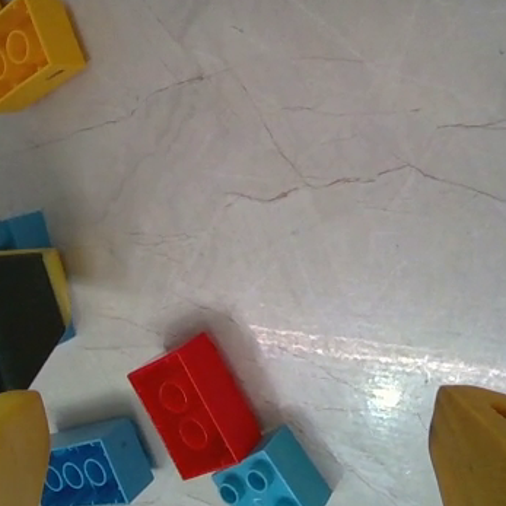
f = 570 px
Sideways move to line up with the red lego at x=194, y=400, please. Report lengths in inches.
0.6 in left
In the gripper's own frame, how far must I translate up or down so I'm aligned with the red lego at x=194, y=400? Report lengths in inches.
3.6 in down
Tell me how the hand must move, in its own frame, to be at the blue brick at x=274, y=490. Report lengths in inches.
0.6 in right / 4.6 in down / 3.0 in forward
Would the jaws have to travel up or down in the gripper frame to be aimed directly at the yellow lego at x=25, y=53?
up
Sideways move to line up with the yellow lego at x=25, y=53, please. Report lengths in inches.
3.4 in left
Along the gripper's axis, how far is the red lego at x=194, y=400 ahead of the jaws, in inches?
approximately 3.8 in
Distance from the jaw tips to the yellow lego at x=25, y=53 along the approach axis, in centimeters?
approximately 17.0 cm
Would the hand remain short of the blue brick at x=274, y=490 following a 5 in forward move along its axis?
no
